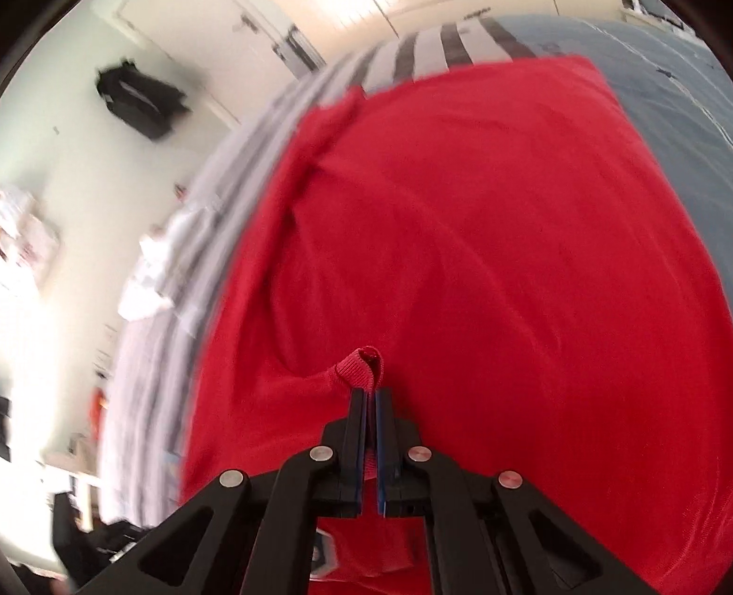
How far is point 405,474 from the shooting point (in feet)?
0.23

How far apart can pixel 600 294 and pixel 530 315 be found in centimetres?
4.2

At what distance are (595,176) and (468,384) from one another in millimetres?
161

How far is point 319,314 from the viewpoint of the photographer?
7.86 inches

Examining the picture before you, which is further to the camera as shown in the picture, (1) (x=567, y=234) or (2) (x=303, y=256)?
(2) (x=303, y=256)

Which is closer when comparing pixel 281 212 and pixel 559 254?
pixel 559 254

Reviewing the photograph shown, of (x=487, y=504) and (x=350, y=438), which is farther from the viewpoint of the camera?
(x=350, y=438)

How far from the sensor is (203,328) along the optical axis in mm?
338

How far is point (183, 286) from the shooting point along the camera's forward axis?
42.1 centimetres

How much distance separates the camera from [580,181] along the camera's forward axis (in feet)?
0.46

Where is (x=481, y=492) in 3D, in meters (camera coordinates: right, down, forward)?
(0.031, 0.052, 0.061)

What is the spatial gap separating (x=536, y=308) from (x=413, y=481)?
10.5 cm

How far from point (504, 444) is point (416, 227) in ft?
0.47

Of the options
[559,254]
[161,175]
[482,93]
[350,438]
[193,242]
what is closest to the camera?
[350,438]

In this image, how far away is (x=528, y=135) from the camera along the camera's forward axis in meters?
0.18

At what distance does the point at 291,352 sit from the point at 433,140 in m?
0.21

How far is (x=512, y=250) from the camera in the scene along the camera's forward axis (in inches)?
5.84

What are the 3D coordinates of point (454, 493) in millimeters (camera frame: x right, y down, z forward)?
(21, 47, 57)

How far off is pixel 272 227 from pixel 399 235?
142 mm

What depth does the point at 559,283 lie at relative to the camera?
0.13 meters

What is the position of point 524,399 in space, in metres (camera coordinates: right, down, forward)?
(0.072, 0.045, 0.113)

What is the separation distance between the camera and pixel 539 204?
0.494 ft

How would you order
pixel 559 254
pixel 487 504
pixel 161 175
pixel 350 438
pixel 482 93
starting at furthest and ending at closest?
1. pixel 161 175
2. pixel 482 93
3. pixel 559 254
4. pixel 350 438
5. pixel 487 504
